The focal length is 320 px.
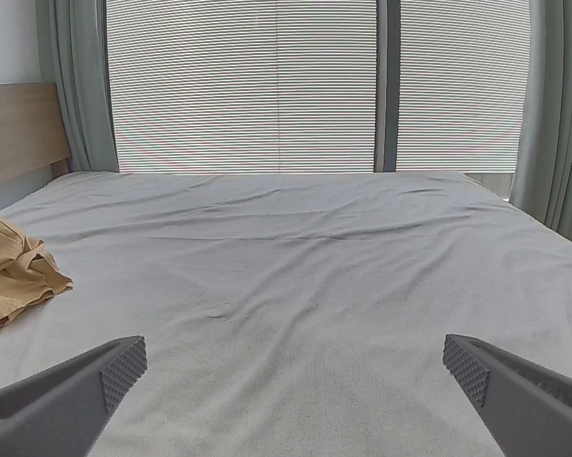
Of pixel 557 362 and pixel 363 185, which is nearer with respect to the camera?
pixel 557 362

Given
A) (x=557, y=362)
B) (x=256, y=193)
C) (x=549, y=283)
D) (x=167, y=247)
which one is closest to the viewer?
(x=557, y=362)

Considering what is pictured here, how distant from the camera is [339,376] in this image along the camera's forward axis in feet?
1.439

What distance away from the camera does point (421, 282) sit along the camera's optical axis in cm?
63.5

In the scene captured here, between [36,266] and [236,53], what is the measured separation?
1.242 metres

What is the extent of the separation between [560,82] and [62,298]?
196.4 centimetres

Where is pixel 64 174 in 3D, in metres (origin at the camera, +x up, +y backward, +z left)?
(0.246, -1.467, 1.148)

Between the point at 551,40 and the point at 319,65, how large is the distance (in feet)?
3.669

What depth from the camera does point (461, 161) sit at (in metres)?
1.423

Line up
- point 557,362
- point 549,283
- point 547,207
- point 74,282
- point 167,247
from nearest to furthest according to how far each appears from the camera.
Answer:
1. point 557,362
2. point 549,283
3. point 74,282
4. point 167,247
5. point 547,207

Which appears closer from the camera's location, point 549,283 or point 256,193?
point 549,283

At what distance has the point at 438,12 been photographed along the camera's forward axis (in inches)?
45.71

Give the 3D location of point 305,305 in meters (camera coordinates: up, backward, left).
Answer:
(-0.141, -0.591, -0.036)

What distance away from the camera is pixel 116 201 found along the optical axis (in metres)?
1.112

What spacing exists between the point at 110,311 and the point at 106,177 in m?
1.053

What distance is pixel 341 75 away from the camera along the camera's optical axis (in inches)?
55.81

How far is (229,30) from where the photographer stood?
134.0cm

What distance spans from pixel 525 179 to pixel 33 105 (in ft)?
7.717

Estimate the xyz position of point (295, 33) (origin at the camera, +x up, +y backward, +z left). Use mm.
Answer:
(902, -1341, -41)

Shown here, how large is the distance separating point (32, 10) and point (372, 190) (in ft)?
6.048

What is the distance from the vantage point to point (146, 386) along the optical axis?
1.408 ft

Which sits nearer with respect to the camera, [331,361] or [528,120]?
[331,361]

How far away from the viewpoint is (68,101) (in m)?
1.332
